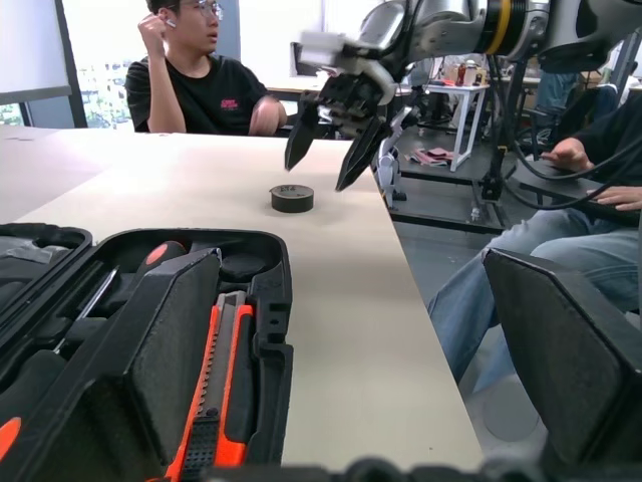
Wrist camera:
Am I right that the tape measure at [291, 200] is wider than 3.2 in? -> No.
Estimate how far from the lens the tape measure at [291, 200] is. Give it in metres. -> 0.424
